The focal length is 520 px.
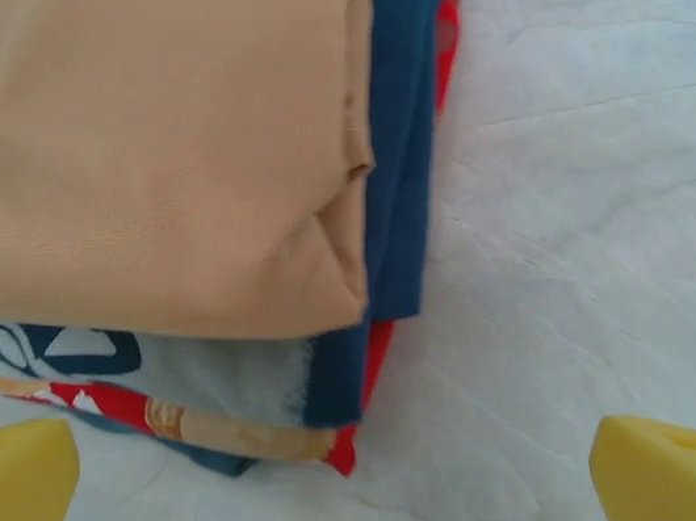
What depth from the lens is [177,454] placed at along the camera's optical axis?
0.589 ft

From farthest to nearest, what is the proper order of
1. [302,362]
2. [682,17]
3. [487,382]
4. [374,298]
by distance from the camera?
[682,17]
[487,382]
[374,298]
[302,362]

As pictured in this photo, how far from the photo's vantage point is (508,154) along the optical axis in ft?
0.69

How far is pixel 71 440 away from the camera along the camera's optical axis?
9.3 cm

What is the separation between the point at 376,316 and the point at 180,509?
0.311 ft

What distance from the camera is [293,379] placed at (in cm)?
12.8

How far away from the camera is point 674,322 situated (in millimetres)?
172

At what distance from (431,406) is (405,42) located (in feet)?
0.39

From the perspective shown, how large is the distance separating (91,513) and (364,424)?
0.329 ft

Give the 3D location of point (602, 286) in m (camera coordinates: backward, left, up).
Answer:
(-0.181, -0.088, -0.009)

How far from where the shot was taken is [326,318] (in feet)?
0.36

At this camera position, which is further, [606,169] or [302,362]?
[606,169]

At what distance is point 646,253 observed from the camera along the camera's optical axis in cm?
18.3

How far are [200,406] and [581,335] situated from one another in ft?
0.41

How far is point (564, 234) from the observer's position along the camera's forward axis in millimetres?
191

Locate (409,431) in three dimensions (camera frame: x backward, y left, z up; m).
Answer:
(-0.171, -0.020, -0.056)

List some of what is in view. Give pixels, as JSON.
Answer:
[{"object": "tan-orange t-shirt", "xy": [141, 120]}]

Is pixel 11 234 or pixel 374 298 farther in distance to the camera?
pixel 374 298
